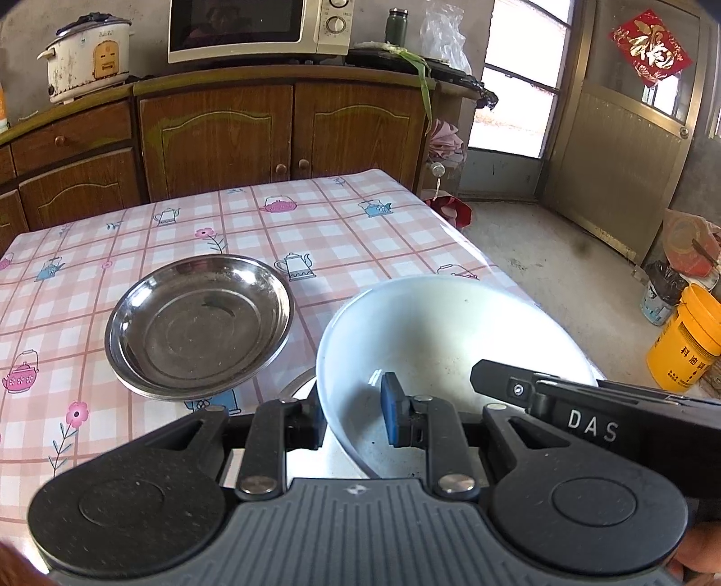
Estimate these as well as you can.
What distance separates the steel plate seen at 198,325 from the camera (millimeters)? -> 345 mm
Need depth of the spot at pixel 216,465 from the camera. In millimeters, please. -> 75 mm
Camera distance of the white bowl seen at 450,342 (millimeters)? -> 181 mm
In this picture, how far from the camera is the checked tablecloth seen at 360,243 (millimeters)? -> 514 mm
